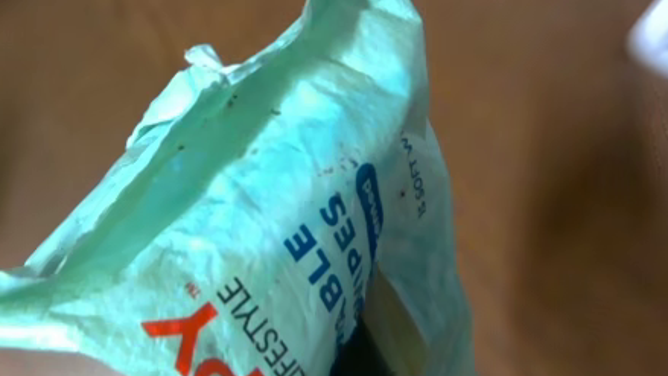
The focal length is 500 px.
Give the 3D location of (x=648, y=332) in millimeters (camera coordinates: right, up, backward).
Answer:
(140, -64, -243)

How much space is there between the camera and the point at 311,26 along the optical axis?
90 millimetres

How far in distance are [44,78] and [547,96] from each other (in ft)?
1.036

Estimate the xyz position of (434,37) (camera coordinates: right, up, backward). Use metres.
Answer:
(0.057, 0.087, -0.289)

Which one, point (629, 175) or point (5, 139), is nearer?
point (629, 175)

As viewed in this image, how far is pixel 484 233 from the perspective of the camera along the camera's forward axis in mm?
260

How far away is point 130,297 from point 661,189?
0.877ft

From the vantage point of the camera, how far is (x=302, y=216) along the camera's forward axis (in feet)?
0.236

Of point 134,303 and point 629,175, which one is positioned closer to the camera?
point 134,303

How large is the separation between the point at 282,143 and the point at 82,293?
0.035m

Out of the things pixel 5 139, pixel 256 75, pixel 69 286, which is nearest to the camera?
pixel 69 286

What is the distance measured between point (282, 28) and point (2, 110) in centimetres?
20.3

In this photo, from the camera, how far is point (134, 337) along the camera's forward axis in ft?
0.196

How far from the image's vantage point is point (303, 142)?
0.254ft

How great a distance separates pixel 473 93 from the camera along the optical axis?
278 mm

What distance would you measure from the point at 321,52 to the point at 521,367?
20.8 centimetres

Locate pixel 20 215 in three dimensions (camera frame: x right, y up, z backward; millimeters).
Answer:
(-198, -18, -292)

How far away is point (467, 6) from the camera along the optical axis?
0.954ft

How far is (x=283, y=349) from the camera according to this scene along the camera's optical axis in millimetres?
67

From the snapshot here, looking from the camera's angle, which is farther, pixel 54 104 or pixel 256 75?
pixel 54 104

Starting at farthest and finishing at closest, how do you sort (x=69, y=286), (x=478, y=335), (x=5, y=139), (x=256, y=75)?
(x=5, y=139) > (x=478, y=335) > (x=256, y=75) > (x=69, y=286)

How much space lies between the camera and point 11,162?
0.303 metres

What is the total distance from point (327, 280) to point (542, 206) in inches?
8.44
